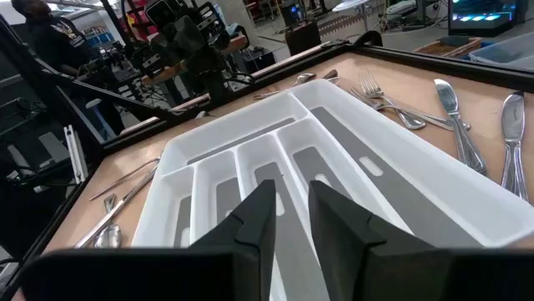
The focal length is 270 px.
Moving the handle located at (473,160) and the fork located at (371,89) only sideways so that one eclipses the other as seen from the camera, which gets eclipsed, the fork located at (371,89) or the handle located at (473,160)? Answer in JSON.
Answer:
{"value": "the fork"}
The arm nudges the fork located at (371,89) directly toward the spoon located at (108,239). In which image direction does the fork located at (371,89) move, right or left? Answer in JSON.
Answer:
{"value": "left"}
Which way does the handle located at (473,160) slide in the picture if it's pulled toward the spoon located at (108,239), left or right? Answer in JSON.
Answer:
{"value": "left"}
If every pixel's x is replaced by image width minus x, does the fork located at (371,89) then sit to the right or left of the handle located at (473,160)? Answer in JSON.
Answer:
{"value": "right"}
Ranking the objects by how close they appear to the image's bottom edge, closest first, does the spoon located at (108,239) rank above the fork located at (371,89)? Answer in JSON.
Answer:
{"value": "yes"}
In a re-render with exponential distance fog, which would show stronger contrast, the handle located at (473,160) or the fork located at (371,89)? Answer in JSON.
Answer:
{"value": "the handle"}
